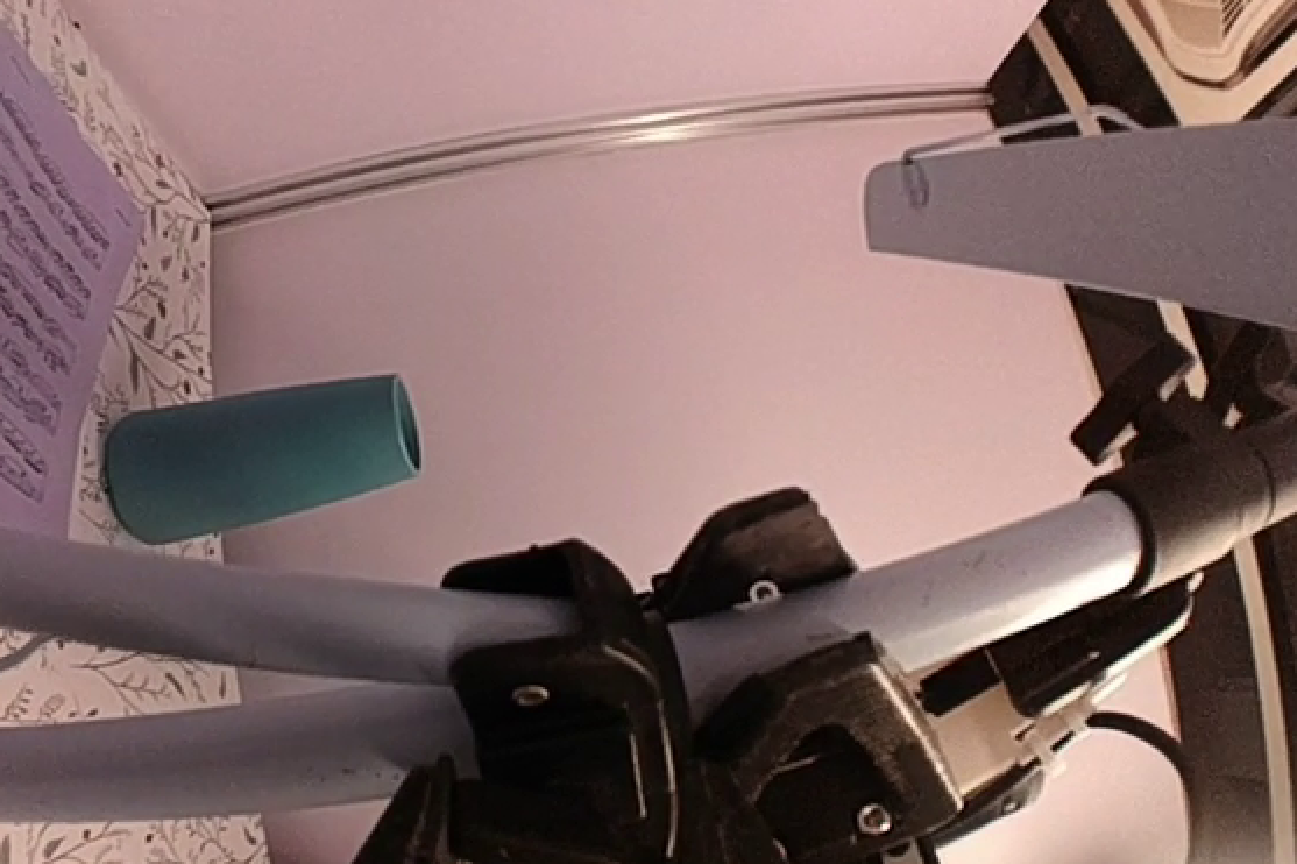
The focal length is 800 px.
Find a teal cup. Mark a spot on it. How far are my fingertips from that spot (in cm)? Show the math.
Where the fingertips would meet: pixel (571, 801), depth ≈ 9.4 cm
Teal cup: pixel (215, 466), depth ≈ 48.5 cm
Ahead = object depth − fingertip depth = 48.5 − 9.4 = 39.1 cm
Right of the fingertips ≈ -23.1 cm
Down from the fingertips ≈ -0.8 cm
Total distance = √(ahead² + right² + down²) = √(39.1² + (-23.1)² + (-0.8)²) = 45.4 cm
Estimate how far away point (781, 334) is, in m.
0.79
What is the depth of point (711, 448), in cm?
75.1
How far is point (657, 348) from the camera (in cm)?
78.0
